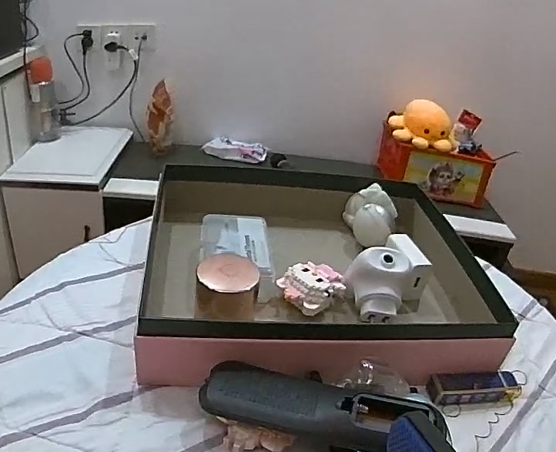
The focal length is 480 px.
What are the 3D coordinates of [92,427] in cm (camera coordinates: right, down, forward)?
(-11.1, 12.4, 25.6)

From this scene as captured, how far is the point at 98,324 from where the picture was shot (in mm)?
337

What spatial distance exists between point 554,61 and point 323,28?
83.5 centimetres

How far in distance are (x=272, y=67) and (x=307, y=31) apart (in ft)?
0.509

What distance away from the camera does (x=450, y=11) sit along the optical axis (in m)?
1.315

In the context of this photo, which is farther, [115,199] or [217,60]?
[217,60]

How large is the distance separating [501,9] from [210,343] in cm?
150.6

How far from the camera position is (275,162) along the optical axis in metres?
1.389

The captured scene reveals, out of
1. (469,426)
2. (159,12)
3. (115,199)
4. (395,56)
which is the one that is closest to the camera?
(469,426)

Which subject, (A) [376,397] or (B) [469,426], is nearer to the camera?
(A) [376,397]

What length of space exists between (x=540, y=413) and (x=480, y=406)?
0.059 metres

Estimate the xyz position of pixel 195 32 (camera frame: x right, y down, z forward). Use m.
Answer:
(-0.223, -0.584, 1.328)

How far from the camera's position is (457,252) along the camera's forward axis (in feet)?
1.386

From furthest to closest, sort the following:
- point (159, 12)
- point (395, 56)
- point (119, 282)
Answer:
point (395, 56) → point (159, 12) → point (119, 282)

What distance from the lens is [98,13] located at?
4.166 ft

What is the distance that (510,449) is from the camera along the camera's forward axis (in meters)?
0.288

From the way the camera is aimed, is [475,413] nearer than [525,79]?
Yes

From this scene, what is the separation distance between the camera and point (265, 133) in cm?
149.7

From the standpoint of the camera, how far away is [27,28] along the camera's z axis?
4.133 feet

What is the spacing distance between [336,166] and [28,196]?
3.017 ft

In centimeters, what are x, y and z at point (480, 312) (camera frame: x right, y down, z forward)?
(17.5, 6.7, 37.4)

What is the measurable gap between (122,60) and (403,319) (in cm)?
125.7

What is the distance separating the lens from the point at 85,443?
24.5 centimetres
